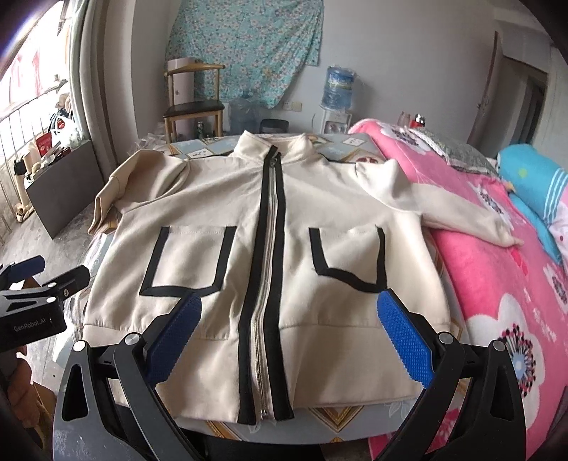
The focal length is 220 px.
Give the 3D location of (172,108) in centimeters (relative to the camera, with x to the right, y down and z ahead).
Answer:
(-81.2, -85.4, 116.6)

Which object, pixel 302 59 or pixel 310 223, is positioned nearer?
pixel 310 223

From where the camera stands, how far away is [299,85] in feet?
5.216

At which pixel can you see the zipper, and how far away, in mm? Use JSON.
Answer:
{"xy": [265, 284], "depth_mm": 226}

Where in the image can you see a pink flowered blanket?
(497, 284)

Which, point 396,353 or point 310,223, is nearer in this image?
point 396,353

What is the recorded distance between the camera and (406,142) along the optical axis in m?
0.618

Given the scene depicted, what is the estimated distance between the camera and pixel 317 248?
27.0 centimetres

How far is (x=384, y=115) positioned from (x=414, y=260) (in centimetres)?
206.6

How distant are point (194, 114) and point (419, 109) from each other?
2069 millimetres

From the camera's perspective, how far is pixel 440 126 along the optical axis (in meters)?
1.779

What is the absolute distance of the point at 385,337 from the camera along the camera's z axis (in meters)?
0.190

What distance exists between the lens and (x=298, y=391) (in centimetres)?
14.4

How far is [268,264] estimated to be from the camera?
0.250 meters

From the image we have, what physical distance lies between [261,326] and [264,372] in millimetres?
40

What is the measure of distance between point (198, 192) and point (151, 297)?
0.186 m

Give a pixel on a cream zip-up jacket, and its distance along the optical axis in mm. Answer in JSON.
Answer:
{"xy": [302, 199], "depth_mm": 345}

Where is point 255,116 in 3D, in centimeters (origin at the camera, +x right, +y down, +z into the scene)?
(-28.9, -96.6, 161.3)

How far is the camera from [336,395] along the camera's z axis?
0.142 meters

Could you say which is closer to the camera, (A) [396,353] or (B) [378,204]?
(A) [396,353]
